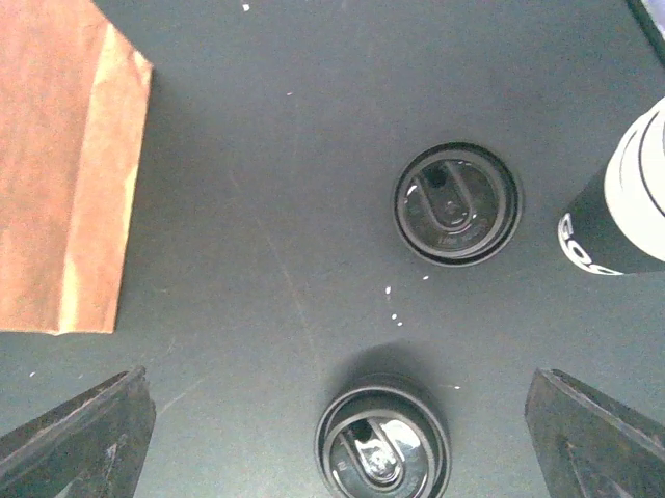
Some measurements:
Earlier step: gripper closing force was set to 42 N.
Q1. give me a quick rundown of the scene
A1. A dark, scuffed surface seen from above, with a brown paper item at the upper left and a dark cup with a white top at the right edge. Two round black lidded items sit around the middle and bottom, and the gripper fingers show in the lower corners.

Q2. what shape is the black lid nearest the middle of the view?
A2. It's round, with a raised rim.

Q3. Tell me the sideways distance I'd have to cover to line up with the black paper cup at x=620, y=200. (Unit: inches)
A3. right 5.6

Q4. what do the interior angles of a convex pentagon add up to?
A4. They add up to 540 degrees.

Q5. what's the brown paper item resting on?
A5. It's resting on the dark, scuffed tabletop.

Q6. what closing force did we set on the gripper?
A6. 42 N

Q7. depth from camera for the black paper cup at x=620, y=200
(Unit: inches) Just the number.
A7. 8.0

